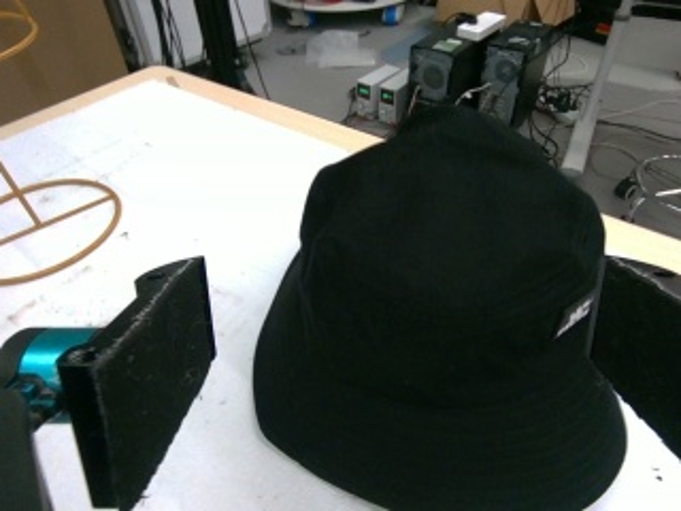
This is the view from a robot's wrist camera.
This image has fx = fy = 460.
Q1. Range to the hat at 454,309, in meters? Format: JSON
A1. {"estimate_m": 0.205}

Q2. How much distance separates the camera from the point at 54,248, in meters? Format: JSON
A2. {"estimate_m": 0.447}

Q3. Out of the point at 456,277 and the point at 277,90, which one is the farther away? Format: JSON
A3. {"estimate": "point at 277,90"}

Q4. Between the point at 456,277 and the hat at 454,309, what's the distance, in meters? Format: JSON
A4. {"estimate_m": 0.014}

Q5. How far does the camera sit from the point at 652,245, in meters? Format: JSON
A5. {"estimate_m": 0.438}

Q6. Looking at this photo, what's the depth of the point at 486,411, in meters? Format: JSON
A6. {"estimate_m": 0.252}

